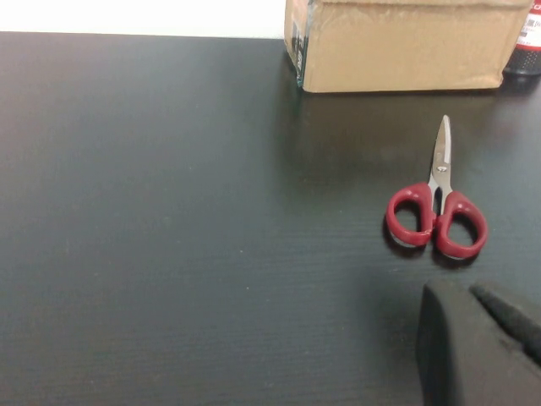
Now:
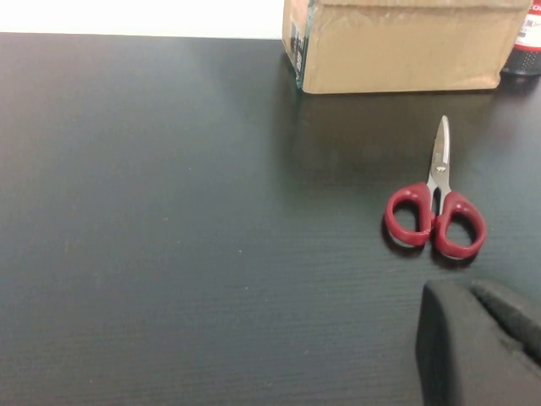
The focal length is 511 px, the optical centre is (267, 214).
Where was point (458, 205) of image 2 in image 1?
[459, 205]
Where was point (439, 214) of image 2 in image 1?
[440, 214]
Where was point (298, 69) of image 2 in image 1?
[299, 68]
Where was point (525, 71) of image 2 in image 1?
[526, 71]
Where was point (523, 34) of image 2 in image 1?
[525, 33]
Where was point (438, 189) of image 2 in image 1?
[439, 188]
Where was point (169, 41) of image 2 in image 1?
[170, 40]
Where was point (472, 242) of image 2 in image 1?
[473, 242]
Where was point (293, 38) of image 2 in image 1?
[294, 37]
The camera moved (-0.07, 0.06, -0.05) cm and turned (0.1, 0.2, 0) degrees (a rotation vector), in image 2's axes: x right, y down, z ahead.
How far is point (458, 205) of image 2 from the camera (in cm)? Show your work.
Match in image 1: (459, 205)
Lens distortion: small
With the camera's turn undone = (459, 205) rotated by (-0.1, -0.2, 0) degrees = (457, 206)
Shift in x = 457 - 458 = -1 px, too small to triangulate
Estimated depth: about 34.9 cm
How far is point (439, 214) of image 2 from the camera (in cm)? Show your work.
Match in image 1: (440, 214)
Lens distortion: small
With the camera's turn undone = (440, 214) rotated by (-0.1, -0.2, 0) degrees = (438, 215)
Shift in x = 438 - 439 = -1 px, too small to triangulate
Estimated depth: about 35.0 cm
